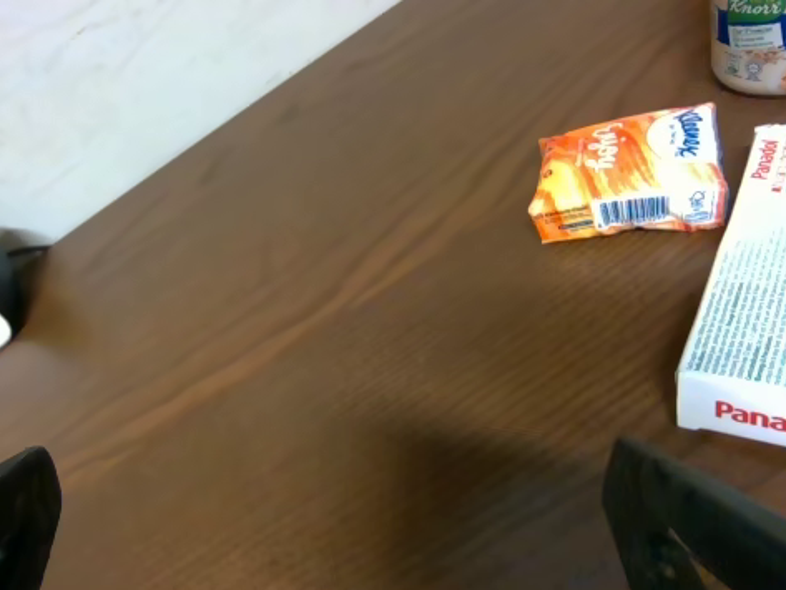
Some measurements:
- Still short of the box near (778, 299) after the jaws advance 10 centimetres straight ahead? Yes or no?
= No.
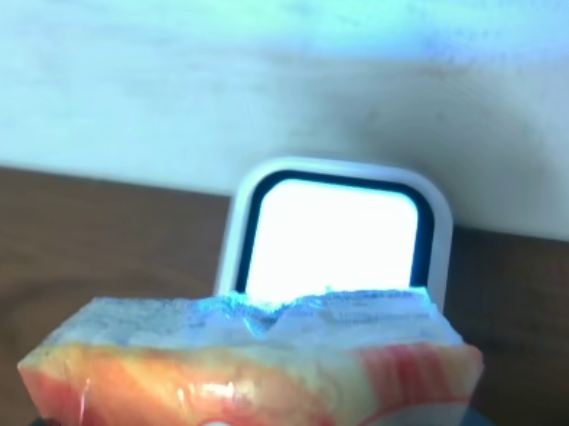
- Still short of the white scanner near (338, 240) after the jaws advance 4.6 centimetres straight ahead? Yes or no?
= Yes.
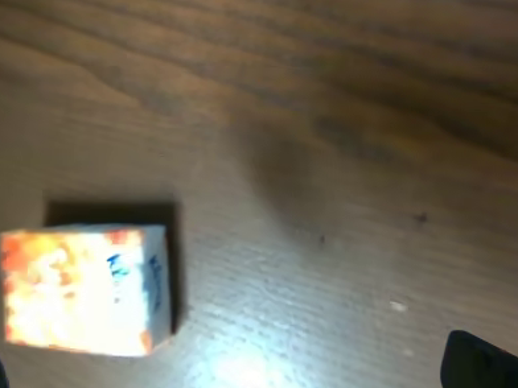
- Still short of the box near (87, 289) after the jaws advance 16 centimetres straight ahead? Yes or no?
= No.
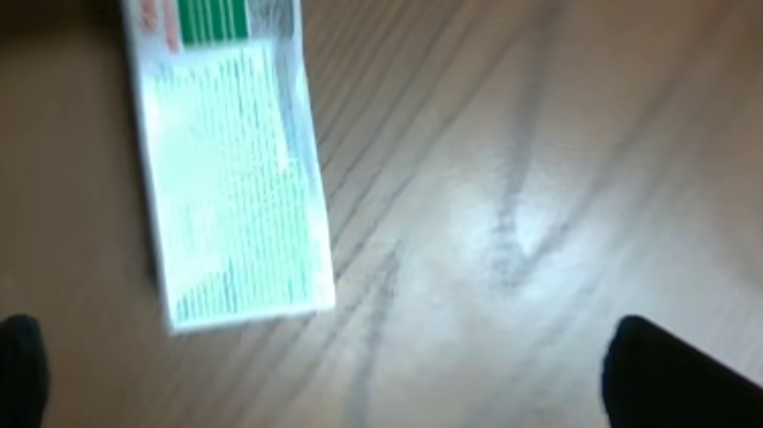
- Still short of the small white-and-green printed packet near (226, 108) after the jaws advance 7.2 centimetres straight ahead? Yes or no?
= Yes.
